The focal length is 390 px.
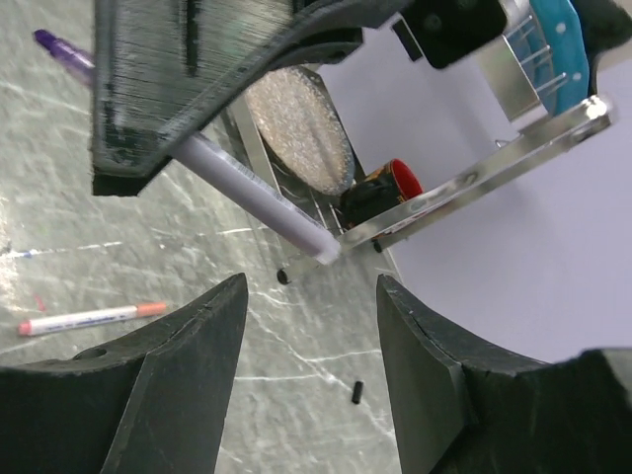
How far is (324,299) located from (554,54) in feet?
1.352

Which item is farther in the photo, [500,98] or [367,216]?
[367,216]

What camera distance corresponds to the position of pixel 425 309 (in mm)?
102

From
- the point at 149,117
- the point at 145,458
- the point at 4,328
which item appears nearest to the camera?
the point at 145,458

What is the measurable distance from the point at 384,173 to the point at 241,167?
515 millimetres

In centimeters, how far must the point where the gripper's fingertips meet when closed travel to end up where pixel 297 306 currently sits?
40.5

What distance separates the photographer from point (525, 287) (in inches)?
25.09

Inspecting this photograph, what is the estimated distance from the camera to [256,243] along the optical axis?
539 mm

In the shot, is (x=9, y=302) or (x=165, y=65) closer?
(x=165, y=65)

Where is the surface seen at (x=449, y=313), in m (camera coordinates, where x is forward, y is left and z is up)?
(0.723, -0.237, -0.147)

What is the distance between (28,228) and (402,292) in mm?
376

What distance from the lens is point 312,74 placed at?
76.9 centimetres

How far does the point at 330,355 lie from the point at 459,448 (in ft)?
1.663

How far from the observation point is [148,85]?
0.103 metres

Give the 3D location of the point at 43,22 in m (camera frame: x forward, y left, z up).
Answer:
(0.451, 0.328, 0.250)

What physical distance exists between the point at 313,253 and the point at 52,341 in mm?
314

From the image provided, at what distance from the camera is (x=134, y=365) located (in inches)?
2.53

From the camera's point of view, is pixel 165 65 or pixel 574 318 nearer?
pixel 165 65

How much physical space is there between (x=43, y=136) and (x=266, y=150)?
0.256m

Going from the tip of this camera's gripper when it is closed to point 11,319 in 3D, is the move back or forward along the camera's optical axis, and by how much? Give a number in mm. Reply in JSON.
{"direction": "forward", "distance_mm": 166}

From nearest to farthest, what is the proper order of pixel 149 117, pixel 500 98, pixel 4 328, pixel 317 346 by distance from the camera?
pixel 149 117 → pixel 4 328 → pixel 500 98 → pixel 317 346

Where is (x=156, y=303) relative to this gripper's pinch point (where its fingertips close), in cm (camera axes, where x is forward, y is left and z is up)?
(25.1, 16.8, -5.3)

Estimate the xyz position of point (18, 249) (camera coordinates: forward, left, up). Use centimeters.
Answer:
(33.9, 27.0, -1.3)

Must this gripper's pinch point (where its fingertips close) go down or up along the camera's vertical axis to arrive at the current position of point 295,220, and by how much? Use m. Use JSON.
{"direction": "up", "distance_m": 0.023}

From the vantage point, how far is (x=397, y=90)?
2.450 feet

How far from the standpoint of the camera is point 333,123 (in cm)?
75.6

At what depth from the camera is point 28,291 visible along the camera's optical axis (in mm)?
332
